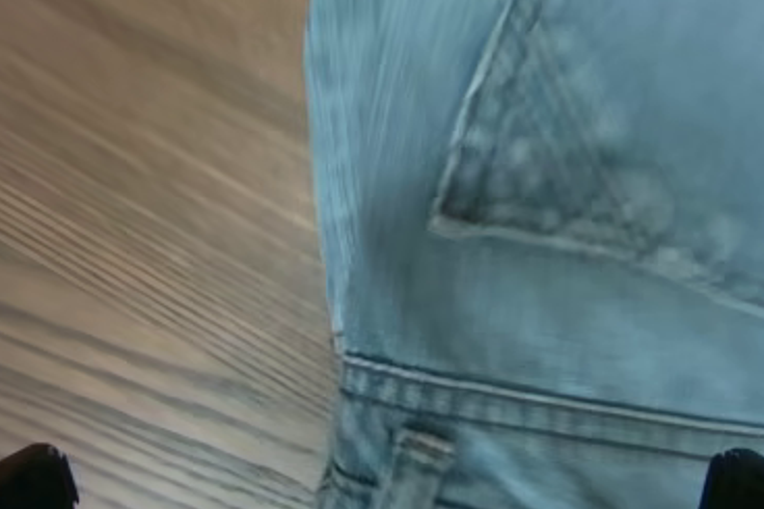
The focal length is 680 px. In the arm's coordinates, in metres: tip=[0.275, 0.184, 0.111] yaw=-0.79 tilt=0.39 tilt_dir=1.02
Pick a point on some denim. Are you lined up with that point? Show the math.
Denim: pixel (679, 73)
Spot straight below the gripper: (425, 328)
Error right in the picture ≈ 0.077 m
Error up in the picture ≈ 0.080 m
Picture right, in the arm's axes = (cos(yaw), sin(yaw)) = (cos(-0.79), sin(-0.79)) = (0.704, -0.710)
Picture up, in the arm's axes = (-sin(yaw), cos(yaw)) = (0.710, 0.704)
Move = error right × picture right + error up × picture up = 0.077 × (0.704, -0.710) + 0.080 × (0.710, 0.704) = (0.111, 0.002) m
Goal = tip + move = (0.275, 0.184) + (0.111, 0.002) = (0.386, 0.186) m
Distance to move = √(0.111² + 0.002²) = 0.111 m
Lined up (within 0.02 m)? 0.111 ≥ 0.02, so no
